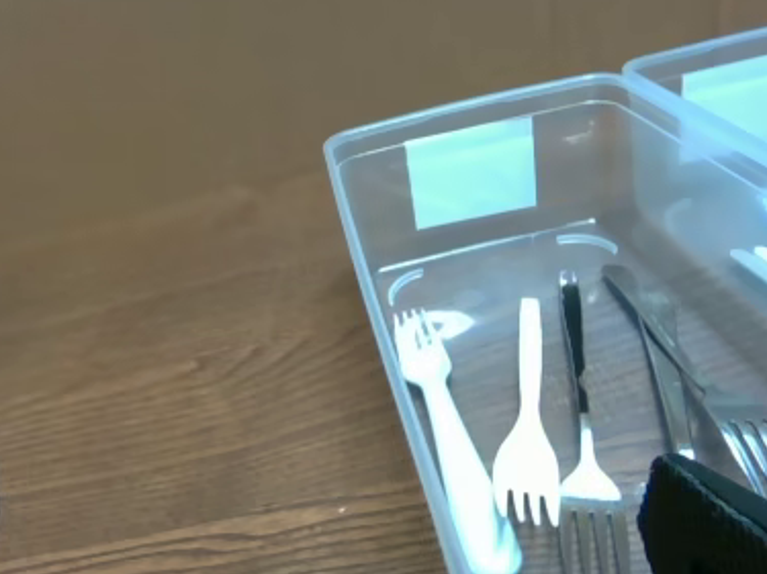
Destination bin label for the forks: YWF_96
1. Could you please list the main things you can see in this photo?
Forks, clear plastic bins, pale labels, wooden surface
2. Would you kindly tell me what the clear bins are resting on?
The clear bins are resting on a brown wooden surface.
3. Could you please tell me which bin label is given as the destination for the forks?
The destination bin label for the forks is YWF_96.
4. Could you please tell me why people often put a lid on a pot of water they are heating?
A lid keeps the heat in, so the water boils sooner.
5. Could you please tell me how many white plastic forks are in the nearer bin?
There are two white plastic forks in the nearer bin.
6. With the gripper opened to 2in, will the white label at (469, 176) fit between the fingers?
No
